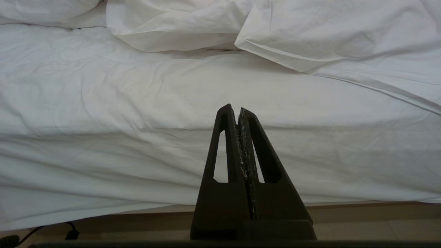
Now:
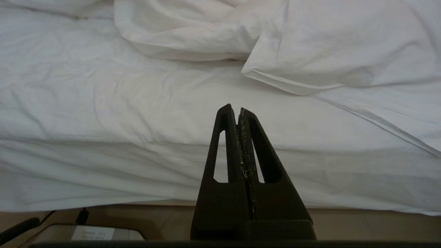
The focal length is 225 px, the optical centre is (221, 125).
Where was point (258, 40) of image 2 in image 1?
[249, 13]
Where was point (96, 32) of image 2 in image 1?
[88, 38]
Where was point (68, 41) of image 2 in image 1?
[60, 46]
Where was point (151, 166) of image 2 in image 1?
[145, 162]
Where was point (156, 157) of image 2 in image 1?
[149, 149]
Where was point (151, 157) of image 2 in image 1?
[144, 149]
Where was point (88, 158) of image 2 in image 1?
[75, 157]
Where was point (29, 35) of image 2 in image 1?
[20, 44]
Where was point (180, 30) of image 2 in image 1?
[170, 13]
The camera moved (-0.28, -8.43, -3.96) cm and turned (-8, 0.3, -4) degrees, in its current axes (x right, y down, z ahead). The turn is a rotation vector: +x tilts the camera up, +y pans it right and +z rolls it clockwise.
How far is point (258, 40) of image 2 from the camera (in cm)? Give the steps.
In image 1: (249, 13)
Lens distortion: small
Corrected for the turn = (249, 13) rotated by (8, -0.3, 4) degrees = (260, -27)
Shift in y = -27 − 40 = -67 px
Pixels from centre = -27 − 125 = -152 px
Depth = (focal length × move down − pixels from centre × move ahead) / shift = (225 × (-8.43) − (-152) × (-3.96)) / (-67) = (-1896.75 − 601.92) / (-67) = -2498.67 / (-67) = 37.3 cm
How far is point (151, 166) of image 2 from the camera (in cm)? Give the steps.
In image 1: (145, 162)
Lens distortion: small
Corrected for the turn = (145, 162) rotated by (8, -0.3, 4) degrees = (143, 125)
Shift in y = 125 − 166 = -41 px
Pixels from centre = 125 − 125 = 0 px
Depth = (focal length × move down − pixels from centre × move ahead) / shift = (225 × (-8.43) − 0 × (-3.96)) / (-41) = (-1896.75 − 0) / (-41) = -1896.75 / (-41) = 46.3 cm
